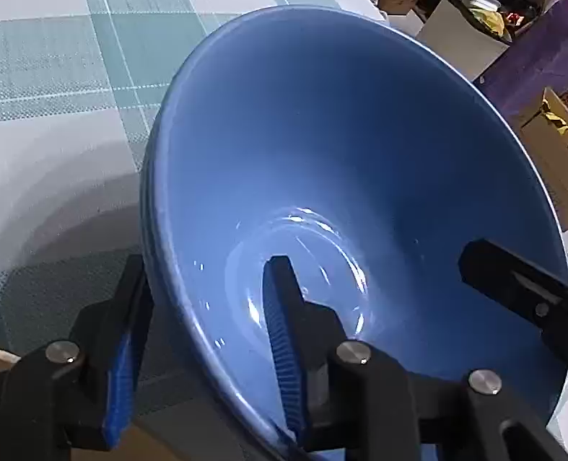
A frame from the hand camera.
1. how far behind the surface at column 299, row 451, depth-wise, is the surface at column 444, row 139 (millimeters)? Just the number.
130
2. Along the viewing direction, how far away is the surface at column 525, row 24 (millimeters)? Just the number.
1411
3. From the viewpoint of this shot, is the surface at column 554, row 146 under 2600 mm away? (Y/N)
Y.
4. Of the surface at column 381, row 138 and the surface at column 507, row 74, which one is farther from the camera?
surface at column 507, row 74
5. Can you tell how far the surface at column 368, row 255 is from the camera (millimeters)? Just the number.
234
